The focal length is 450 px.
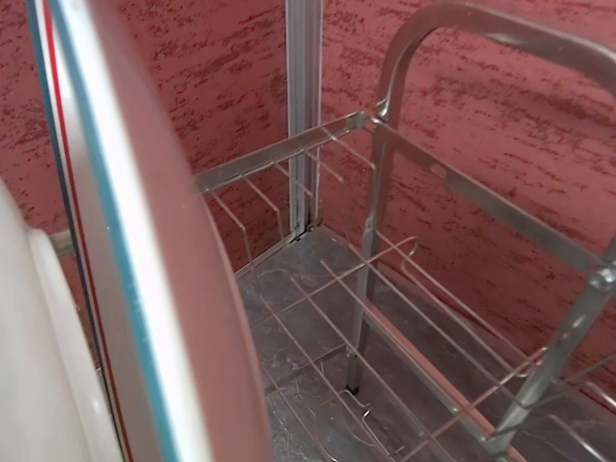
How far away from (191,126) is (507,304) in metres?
0.440

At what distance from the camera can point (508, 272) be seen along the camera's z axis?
564 mm

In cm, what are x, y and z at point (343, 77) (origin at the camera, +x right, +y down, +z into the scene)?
(4.3, -18.3, 61.6)

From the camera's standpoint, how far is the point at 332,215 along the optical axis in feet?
2.478

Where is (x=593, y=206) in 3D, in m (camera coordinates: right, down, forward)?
(0.267, -0.019, 0.463)

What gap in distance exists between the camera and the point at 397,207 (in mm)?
644

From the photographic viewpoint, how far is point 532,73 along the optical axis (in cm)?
45.1

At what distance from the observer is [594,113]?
16.91 inches

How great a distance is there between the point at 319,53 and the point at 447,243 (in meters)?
0.286

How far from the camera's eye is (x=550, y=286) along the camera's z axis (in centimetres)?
53.1

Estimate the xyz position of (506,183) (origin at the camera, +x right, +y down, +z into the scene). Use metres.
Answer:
(0.208, -0.044, 0.515)

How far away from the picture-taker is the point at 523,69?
17.91 inches

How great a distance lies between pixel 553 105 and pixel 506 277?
0.652ft

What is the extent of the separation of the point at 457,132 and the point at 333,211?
263 millimetres

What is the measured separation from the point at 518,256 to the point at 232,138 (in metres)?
0.375

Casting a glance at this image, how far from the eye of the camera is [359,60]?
1.919ft

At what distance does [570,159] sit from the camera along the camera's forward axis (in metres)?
0.459
